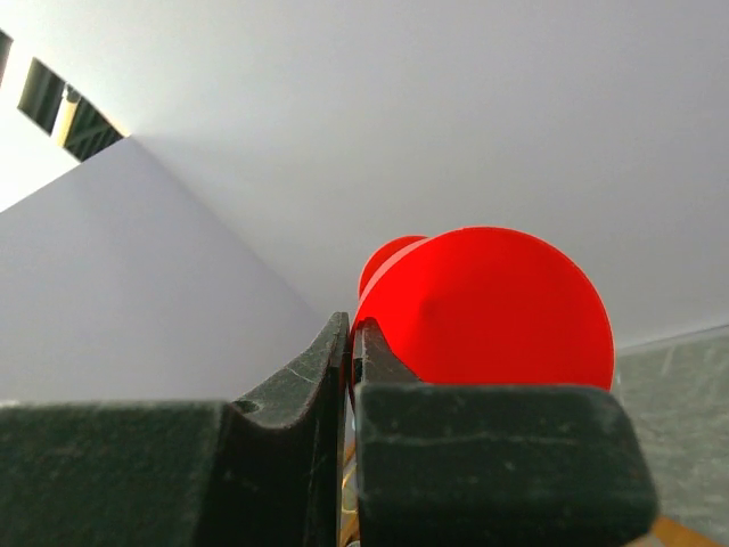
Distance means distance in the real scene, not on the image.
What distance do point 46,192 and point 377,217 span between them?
600 millimetres

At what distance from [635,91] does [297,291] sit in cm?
77.1

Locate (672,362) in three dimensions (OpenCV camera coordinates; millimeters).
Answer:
(463, 143, 684)

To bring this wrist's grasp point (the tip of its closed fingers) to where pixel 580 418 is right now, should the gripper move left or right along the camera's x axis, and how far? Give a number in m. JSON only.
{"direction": "right", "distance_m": 0.019}

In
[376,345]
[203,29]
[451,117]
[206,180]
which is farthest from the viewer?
[206,180]

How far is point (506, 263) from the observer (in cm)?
14.3

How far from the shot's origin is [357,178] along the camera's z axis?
0.779 meters

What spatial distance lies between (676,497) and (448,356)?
0.578 m

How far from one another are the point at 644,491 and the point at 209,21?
82.0 cm

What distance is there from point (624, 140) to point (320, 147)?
1.507 ft

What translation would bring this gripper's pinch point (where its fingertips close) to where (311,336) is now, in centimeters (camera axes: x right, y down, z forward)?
(-14.2, 13.9, 90.5)

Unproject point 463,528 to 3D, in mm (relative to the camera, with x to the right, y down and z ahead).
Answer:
(6, 17, 29)

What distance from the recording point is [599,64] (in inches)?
20.68

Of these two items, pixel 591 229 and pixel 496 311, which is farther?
pixel 591 229

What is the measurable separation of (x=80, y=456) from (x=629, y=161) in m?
0.674

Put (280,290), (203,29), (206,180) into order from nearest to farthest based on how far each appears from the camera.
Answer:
1. (203,29)
2. (206,180)
3. (280,290)

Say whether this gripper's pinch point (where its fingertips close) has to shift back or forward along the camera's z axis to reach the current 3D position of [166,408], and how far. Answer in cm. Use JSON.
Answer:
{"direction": "back", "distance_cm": 11.6}

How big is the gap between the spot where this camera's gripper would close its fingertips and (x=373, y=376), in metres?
0.056

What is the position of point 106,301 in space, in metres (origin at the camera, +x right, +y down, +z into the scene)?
(-0.482, 0.056, 0.803)

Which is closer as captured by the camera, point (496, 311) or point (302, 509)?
point (302, 509)

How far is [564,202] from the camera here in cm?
65.7

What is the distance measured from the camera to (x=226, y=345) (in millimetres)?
916

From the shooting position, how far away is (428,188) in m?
0.737

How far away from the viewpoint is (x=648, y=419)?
2.106 feet

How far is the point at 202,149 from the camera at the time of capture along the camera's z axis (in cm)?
88.4

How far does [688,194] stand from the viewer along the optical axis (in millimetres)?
578

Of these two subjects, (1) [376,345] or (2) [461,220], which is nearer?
(1) [376,345]
